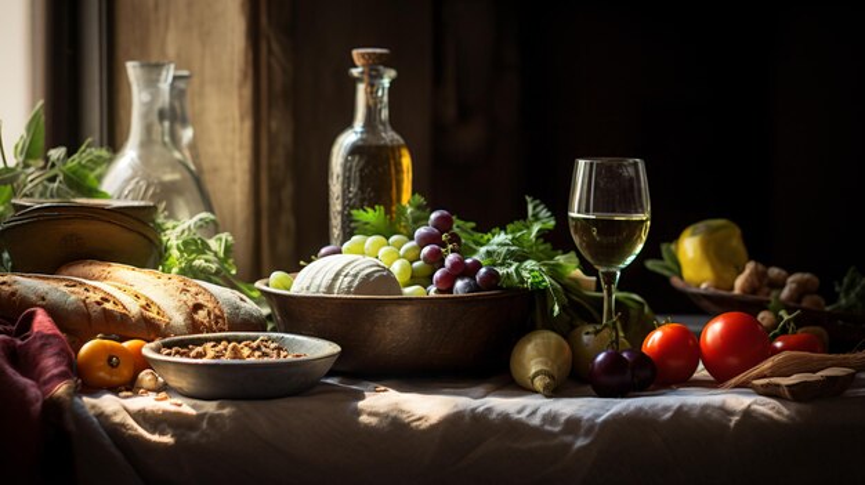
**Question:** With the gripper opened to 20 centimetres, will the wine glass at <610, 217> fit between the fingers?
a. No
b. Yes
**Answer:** b. Yes

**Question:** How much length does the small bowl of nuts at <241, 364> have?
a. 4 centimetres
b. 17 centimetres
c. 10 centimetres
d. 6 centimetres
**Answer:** b. 17 centimetres

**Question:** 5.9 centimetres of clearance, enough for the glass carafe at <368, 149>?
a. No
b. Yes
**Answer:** a. No

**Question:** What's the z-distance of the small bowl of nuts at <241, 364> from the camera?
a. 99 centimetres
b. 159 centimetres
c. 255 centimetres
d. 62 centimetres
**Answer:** b. 159 centimetres

